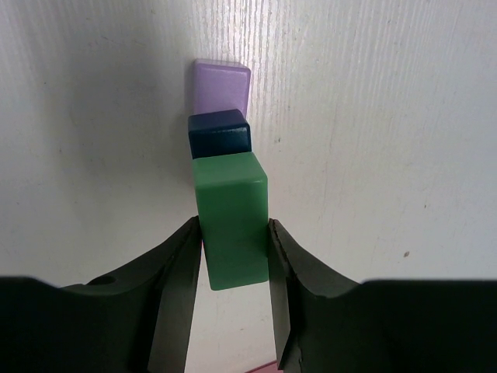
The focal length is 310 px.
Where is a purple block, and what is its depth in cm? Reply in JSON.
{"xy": [221, 83], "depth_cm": 16.4}
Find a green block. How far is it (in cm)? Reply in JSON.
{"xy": [230, 182], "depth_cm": 12.4}
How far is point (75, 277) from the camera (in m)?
0.242
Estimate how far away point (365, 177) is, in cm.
24.7
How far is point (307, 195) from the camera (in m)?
0.245
